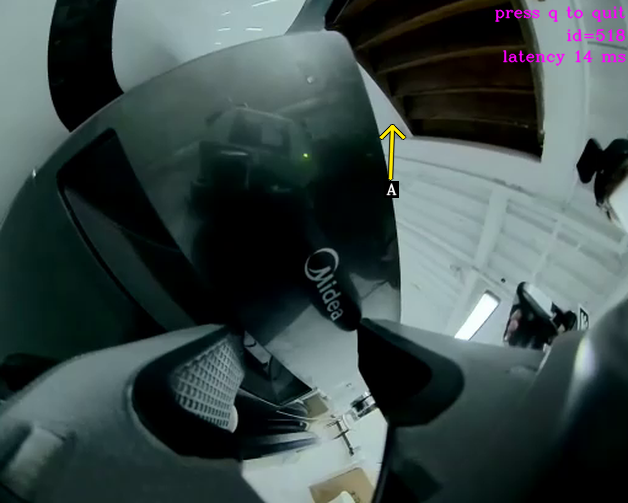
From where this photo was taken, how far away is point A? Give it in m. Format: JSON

{"value_m": 1.57}

